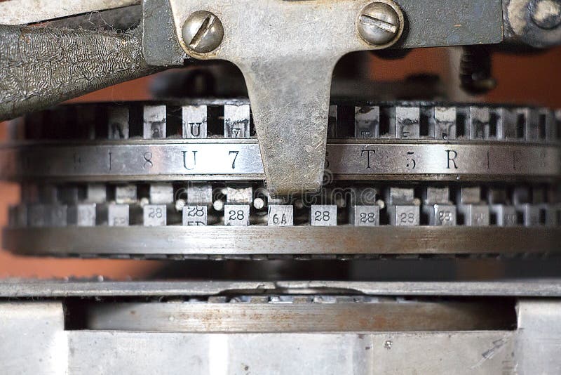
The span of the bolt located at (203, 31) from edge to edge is 1.2 centimetres.
